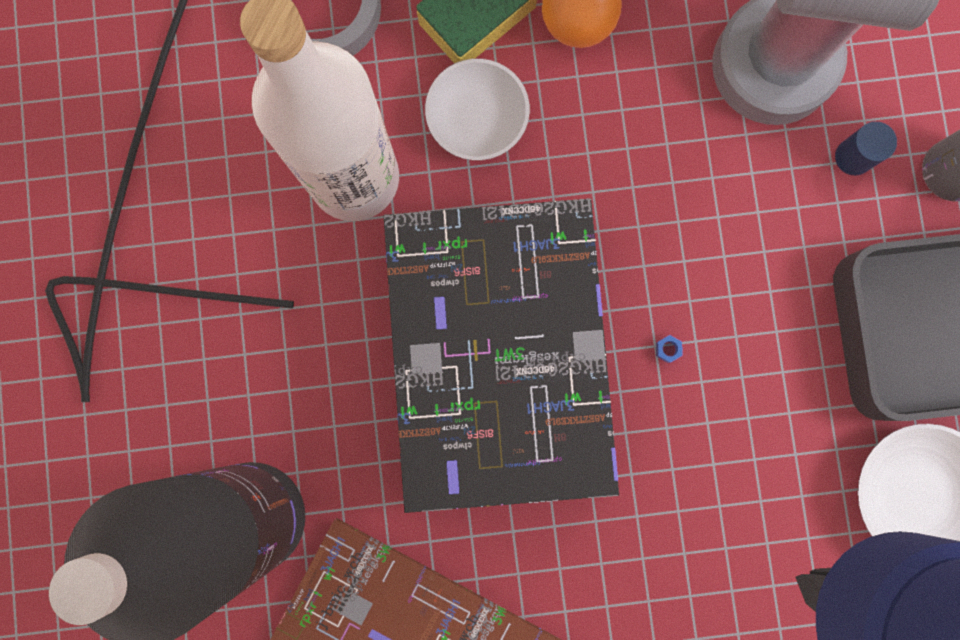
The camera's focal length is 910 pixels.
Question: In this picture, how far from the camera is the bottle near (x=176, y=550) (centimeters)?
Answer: It's about 47.5 centimetres away.

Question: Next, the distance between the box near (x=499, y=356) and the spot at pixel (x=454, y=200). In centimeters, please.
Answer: 15.3 centimetres or so.

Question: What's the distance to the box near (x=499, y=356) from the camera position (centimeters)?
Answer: Roughly 68.0 centimetres.

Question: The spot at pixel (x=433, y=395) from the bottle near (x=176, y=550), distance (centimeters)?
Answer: Straight line: 24.5 centimetres.

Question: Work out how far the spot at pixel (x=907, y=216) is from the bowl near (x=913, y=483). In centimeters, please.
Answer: Close to 21.8 centimetres.

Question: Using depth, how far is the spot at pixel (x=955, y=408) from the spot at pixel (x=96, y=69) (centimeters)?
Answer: ~74.8 centimetres

